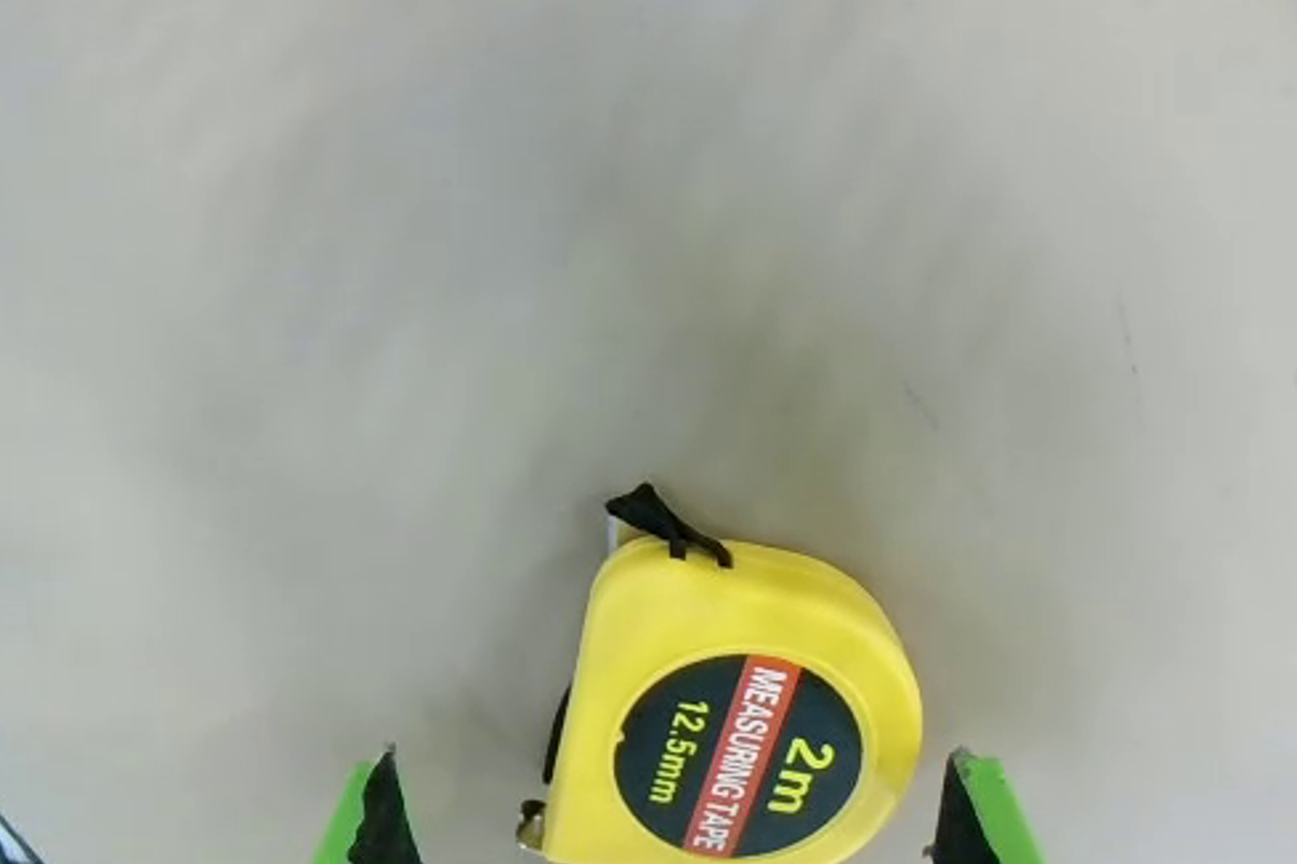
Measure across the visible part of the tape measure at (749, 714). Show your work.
Actual size ≈ 5.6 cm
Edges: (576, 667), (915, 760)
Size in pixels = sqrt((915 - 576)^2 + (760 - 667)^2) = 352 px
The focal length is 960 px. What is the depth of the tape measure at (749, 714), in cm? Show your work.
Distance from the camera = focal length * actual size / size in pixels = 960 * 5.6 / 352 = 15.3 cm
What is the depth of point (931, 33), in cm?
13.2
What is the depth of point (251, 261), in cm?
14.8
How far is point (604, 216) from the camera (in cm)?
14.3
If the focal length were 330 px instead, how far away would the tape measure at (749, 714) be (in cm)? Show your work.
Distance from the camera = focal length * actual size / size in pixels = 330 * 5.6 / 352 = 5.2 cm
